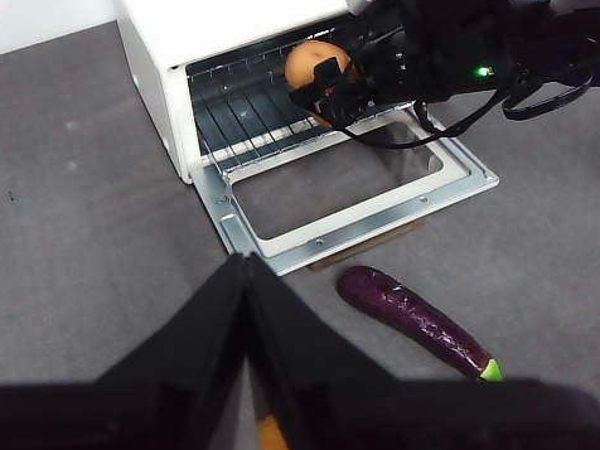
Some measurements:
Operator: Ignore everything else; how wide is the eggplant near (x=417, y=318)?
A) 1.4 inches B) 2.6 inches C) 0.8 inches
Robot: A) 1.4 inches
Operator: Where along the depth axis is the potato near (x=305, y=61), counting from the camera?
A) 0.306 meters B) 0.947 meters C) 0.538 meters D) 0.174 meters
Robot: C) 0.538 meters
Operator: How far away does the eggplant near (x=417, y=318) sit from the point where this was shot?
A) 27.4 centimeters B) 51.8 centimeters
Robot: B) 51.8 centimeters
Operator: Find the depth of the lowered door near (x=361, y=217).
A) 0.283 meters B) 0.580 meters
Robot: B) 0.580 meters
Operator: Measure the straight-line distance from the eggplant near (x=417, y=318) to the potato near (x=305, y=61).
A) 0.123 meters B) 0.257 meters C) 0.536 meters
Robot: B) 0.257 meters
